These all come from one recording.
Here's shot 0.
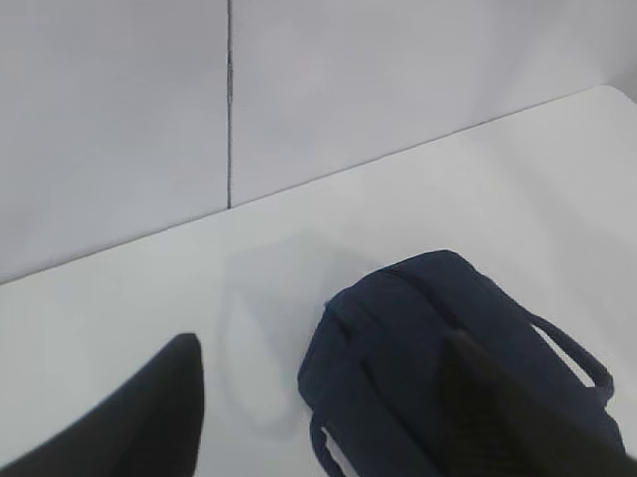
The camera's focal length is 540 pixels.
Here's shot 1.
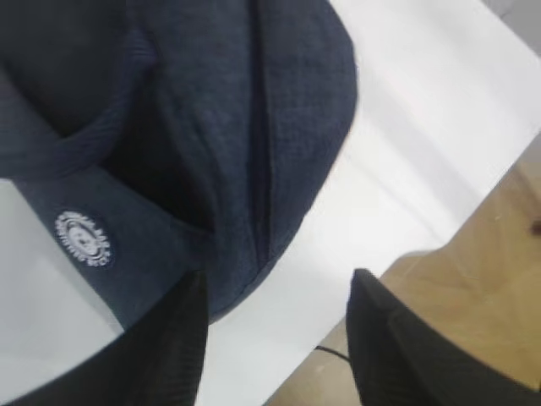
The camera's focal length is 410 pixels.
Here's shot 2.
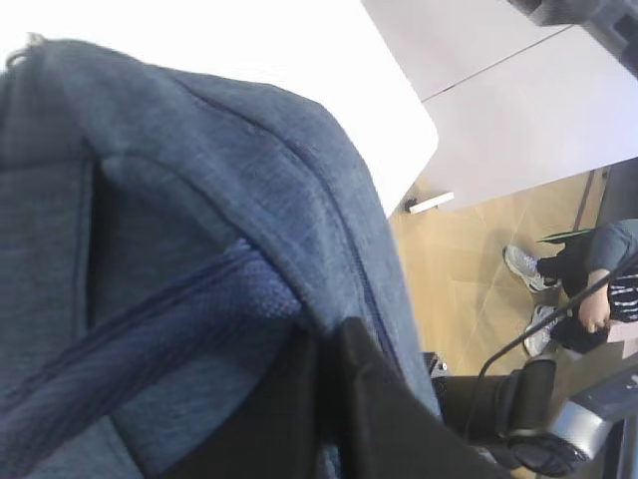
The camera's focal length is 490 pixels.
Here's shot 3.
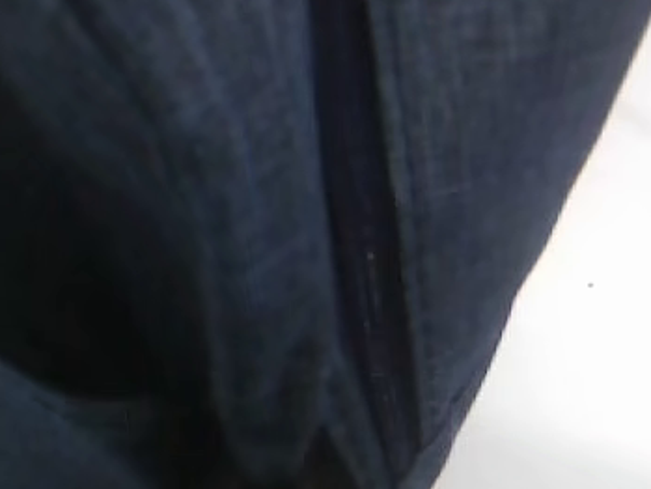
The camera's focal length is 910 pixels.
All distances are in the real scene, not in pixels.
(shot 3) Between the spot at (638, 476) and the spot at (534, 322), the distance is 5 cm.
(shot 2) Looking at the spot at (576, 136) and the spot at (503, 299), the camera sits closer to the spot at (576, 136).
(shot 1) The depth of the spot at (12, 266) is 27 cm.
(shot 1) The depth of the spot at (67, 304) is 27 cm.
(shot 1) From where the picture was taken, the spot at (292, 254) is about 34 cm away.
